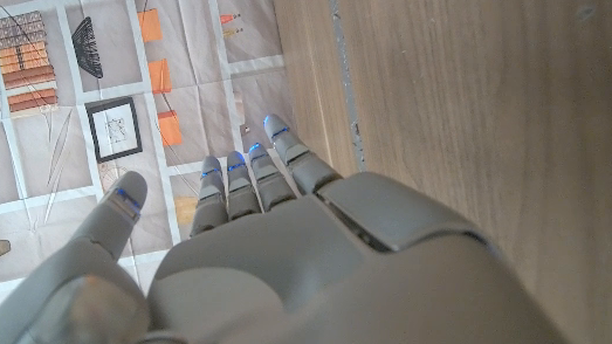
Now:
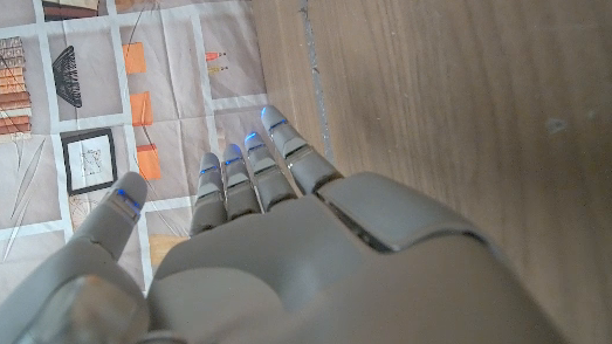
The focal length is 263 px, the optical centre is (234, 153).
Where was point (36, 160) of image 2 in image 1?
[65, 131]
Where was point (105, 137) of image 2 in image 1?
[128, 106]
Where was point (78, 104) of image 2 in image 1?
[100, 75]
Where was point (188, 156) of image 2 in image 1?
[208, 121]
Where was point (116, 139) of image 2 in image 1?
[137, 108]
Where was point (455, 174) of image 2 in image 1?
[481, 90]
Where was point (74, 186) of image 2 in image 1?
[102, 154]
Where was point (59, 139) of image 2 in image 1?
[84, 110]
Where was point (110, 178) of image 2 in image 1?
[135, 145]
